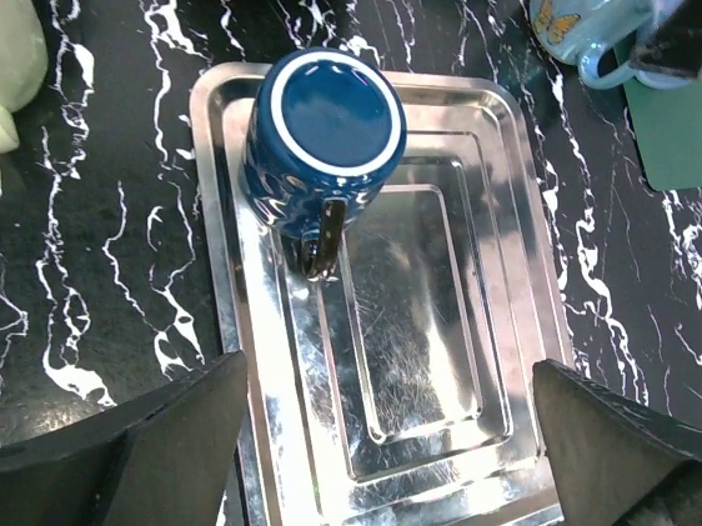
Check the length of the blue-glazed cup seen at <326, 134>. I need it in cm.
roughly 11.0 centimetres

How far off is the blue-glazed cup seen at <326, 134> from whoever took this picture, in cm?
roughly 25.2 centimetres

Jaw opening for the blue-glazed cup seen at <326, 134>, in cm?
roughly 7.5 centimetres

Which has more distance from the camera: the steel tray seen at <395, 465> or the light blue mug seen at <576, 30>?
the light blue mug

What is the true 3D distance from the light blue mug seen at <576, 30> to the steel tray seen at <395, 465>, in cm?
roughly 37.8 centimetres

